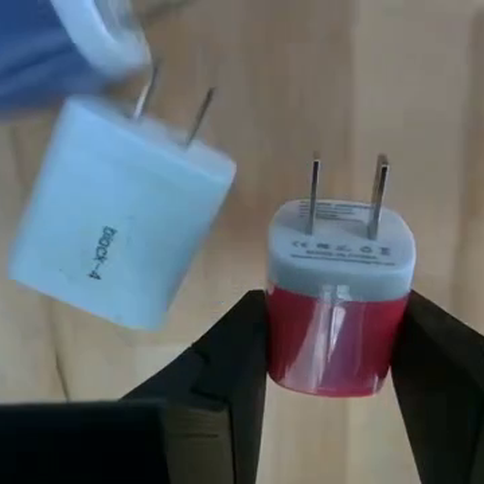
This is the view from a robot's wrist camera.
The light blue charger, compared to the red charger plug, appears on the left side in the image.
Looking at the image, the light blue charger is positioned relative to the red charger plug in this vertical direction: up.
